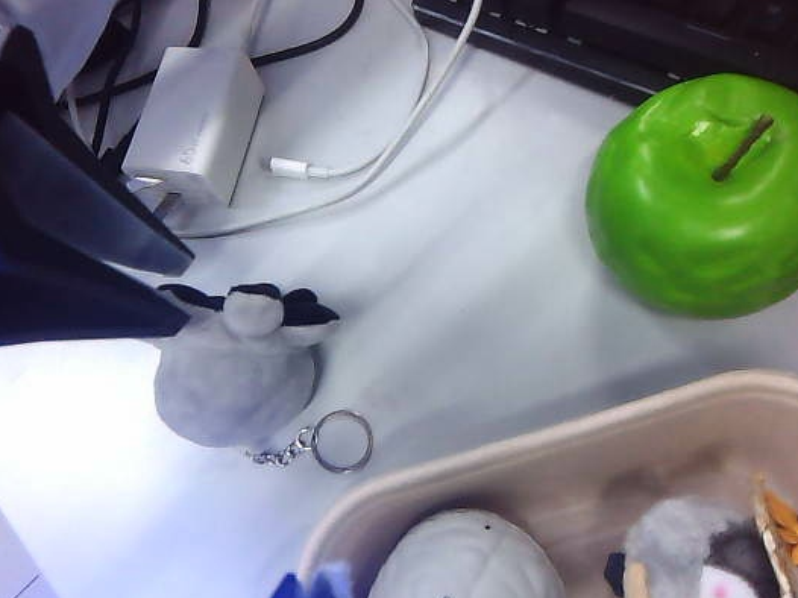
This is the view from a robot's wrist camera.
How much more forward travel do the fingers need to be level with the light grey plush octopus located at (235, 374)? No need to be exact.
13 cm
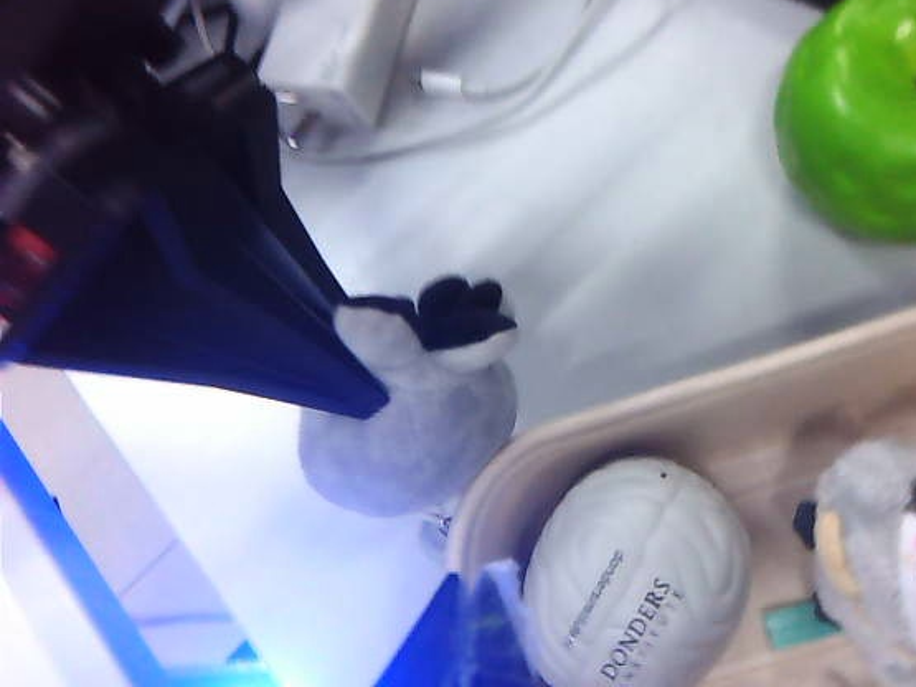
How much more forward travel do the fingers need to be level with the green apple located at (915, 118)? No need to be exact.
14 cm
